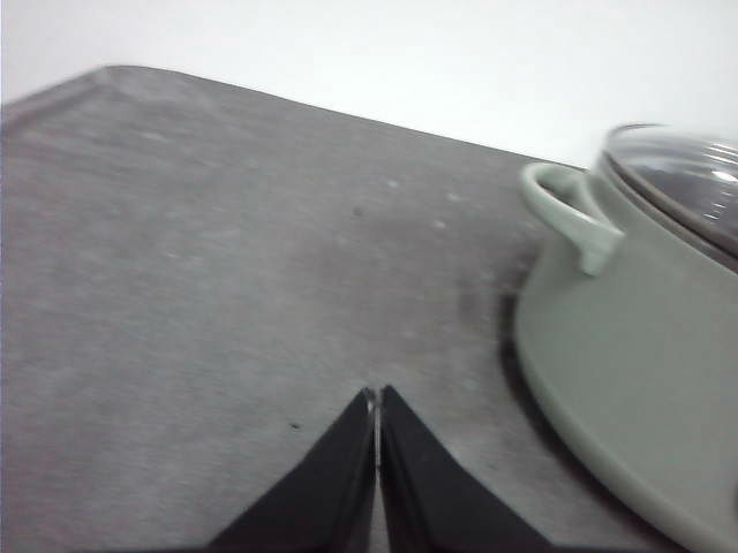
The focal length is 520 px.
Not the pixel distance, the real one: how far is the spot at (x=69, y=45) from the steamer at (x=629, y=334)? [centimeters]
77.0 centimeters.
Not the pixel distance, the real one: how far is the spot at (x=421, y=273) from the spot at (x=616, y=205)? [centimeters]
19.0 centimeters.
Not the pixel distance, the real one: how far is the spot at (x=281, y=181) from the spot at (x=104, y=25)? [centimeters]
39.7 centimeters.
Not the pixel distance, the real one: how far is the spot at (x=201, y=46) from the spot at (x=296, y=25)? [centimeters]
13.0 centimeters.
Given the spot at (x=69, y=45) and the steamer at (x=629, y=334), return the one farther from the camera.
The spot at (x=69, y=45).
